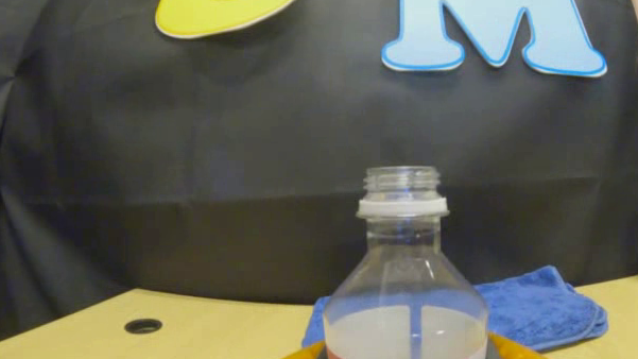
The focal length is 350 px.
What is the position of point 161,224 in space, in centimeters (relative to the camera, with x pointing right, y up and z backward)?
(-26.7, -8.0, -52.1)

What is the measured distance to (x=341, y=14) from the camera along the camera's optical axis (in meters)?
0.455

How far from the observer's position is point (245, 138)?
1.570 ft

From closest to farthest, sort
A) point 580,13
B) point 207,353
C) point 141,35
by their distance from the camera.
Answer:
point 207,353
point 580,13
point 141,35

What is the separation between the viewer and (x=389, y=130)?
440mm

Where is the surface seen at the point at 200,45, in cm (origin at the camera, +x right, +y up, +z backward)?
(-20.7, 24.5, -49.7)

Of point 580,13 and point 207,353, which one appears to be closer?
point 207,353

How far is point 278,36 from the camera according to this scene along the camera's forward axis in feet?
1.542

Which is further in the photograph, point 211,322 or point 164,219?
point 164,219

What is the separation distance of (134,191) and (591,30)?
33.58 inches

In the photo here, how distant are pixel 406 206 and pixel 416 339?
49mm

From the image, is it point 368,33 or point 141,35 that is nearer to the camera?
point 368,33

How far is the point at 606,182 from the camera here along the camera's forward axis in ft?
1.285

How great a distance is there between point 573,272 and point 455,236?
0.735ft

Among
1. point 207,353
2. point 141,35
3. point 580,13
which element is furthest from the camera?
point 141,35

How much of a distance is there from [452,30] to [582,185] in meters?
0.335

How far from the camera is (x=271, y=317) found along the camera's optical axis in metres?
0.460

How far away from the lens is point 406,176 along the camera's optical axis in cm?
11.1

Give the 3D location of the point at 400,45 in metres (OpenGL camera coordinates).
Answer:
(0.106, 0.217, -0.435)

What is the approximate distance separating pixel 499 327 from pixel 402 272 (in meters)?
0.305

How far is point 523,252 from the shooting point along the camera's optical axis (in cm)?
41.6

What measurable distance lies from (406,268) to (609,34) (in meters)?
0.654

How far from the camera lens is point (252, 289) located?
0.505 metres
